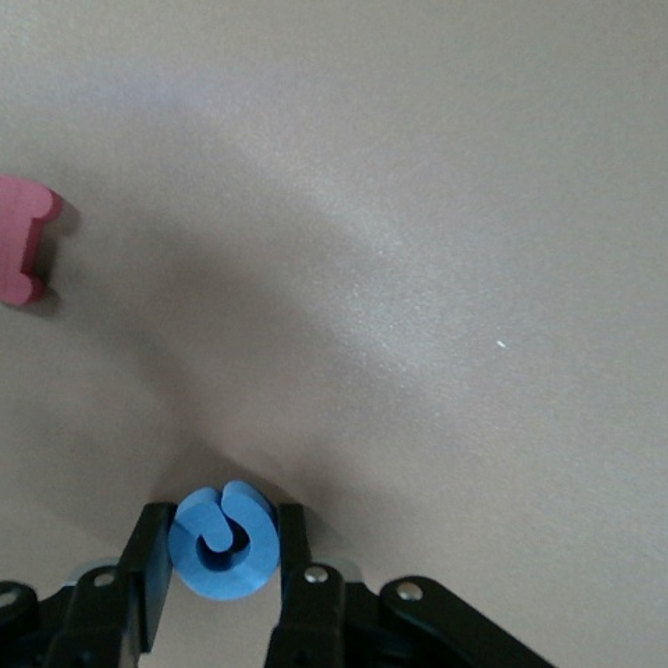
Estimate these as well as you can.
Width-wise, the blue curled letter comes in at 3 cm.
